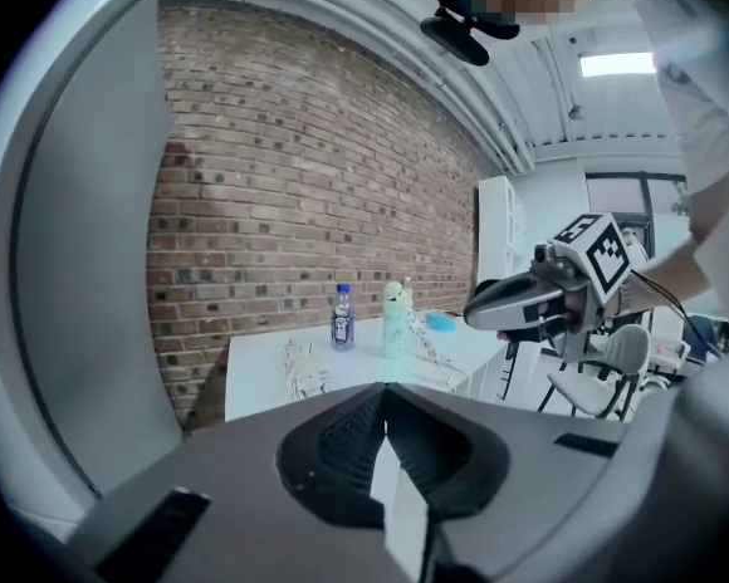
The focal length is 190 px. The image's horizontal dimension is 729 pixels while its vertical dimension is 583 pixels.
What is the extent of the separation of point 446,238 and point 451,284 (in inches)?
14.59

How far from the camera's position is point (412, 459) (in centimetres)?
7.4

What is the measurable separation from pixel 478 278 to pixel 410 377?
149.8cm

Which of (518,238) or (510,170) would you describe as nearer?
(518,238)

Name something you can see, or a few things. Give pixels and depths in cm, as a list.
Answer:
- desk (264, 375): 41.1 cm

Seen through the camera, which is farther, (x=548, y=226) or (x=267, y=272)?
(x=548, y=226)

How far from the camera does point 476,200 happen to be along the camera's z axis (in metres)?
1.59

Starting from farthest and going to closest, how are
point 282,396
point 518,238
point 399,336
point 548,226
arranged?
1. point 548,226
2. point 518,238
3. point 399,336
4. point 282,396

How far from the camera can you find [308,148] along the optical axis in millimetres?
697

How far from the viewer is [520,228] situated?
164.8 cm

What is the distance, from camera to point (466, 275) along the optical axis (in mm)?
1567

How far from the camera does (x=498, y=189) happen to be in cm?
133.0

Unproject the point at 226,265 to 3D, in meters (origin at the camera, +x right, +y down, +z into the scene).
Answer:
(-0.487, -0.091, 0.600)

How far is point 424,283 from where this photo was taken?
3.989 feet

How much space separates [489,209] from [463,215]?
0.916ft

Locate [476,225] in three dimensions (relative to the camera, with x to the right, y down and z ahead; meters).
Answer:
(1.079, -0.647, 1.611)

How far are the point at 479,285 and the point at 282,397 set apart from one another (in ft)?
5.43

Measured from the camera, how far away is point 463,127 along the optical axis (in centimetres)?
139.3
